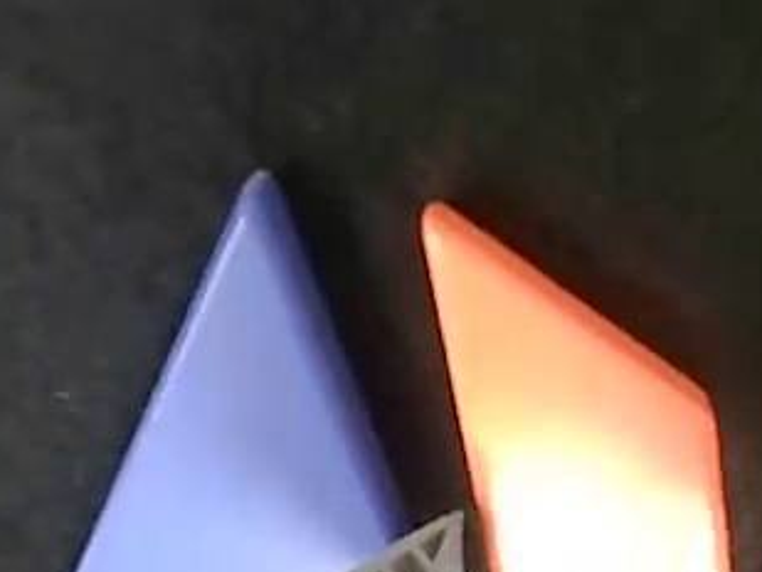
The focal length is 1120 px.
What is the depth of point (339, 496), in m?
0.117
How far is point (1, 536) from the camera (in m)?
0.126
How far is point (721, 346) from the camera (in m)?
0.115
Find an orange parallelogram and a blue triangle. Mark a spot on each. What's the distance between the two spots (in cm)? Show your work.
Orange parallelogram: at (593, 447), depth ≈ 11.1 cm
Blue triangle: at (252, 491), depth ≈ 11.7 cm
Difference in the image plane ≈ 3.6 cm
Depth difference = 11.7 − 11.1 = 0.6 cm
Total distance = √(difference in the image plane² + depth difference²) = √(3.6² + 0.6²) = 3.6 cm
